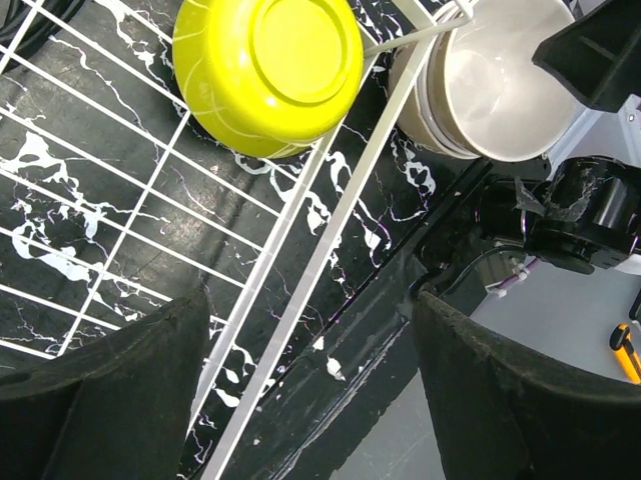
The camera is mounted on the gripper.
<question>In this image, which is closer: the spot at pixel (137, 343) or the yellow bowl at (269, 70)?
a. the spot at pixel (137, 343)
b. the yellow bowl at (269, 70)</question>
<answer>a</answer>
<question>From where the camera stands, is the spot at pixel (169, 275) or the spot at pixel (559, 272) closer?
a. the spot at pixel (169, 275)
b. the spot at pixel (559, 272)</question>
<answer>a</answer>
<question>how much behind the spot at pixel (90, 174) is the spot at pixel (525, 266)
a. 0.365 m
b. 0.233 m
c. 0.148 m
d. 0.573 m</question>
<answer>b</answer>
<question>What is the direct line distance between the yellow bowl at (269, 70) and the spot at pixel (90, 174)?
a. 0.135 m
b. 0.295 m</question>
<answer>a</answer>
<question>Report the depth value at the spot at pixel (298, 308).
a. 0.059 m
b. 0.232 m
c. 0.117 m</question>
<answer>b</answer>
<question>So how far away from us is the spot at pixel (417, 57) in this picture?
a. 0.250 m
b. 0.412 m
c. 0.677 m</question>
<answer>a</answer>
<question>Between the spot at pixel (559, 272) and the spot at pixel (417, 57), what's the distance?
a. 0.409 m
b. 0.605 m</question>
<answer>a</answer>
